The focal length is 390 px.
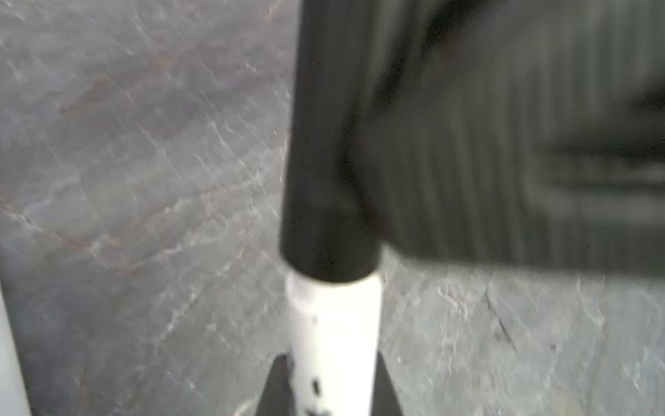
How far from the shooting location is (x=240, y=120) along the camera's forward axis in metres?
0.255

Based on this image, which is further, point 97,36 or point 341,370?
point 97,36

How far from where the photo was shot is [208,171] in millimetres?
233

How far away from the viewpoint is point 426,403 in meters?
0.224

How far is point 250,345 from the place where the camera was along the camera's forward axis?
0.203 m

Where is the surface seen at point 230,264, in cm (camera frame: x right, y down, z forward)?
(-5.5, 2.7, 21.6)

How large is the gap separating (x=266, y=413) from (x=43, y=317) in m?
0.151

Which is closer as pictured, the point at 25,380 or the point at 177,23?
the point at 25,380

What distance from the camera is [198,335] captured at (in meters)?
0.197

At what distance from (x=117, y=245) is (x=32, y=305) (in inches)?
1.57

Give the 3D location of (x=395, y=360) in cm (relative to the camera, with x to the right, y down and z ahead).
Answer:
(3.4, 7.6, 22.7)

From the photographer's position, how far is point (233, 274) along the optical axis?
0.214 metres

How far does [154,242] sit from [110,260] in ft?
0.069

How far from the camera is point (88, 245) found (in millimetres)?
194

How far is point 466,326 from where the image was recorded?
25.3 cm

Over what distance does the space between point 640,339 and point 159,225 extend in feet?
1.086

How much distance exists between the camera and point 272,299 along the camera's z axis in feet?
0.711

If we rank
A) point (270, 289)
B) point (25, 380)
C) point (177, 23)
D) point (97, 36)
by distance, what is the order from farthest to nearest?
1. point (177, 23)
2. point (97, 36)
3. point (270, 289)
4. point (25, 380)

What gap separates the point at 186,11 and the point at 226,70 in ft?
0.193

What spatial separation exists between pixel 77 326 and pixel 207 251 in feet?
0.211

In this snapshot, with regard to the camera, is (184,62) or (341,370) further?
(184,62)

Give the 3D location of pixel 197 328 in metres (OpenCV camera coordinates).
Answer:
(-0.066, 0.053, 0.198)

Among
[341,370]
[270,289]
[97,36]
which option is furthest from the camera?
[97,36]
